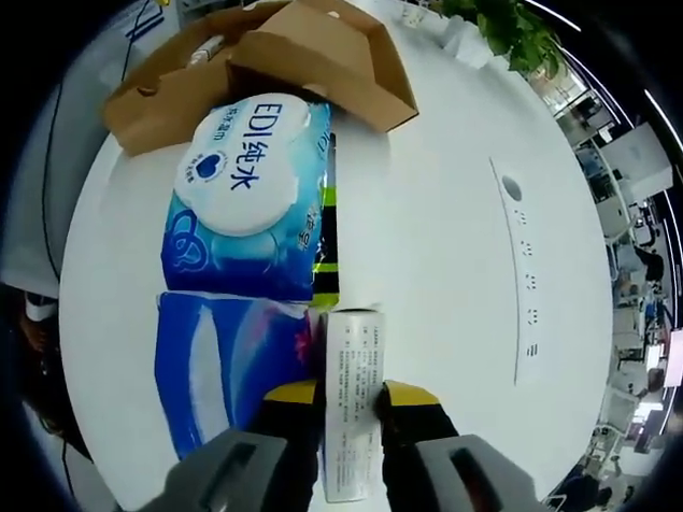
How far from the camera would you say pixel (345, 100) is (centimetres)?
15.2

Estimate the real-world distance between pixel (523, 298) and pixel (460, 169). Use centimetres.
16.6

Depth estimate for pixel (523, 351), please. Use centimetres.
18.0

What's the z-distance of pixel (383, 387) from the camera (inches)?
3.5

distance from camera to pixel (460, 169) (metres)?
0.220

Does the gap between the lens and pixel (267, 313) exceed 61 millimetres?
yes

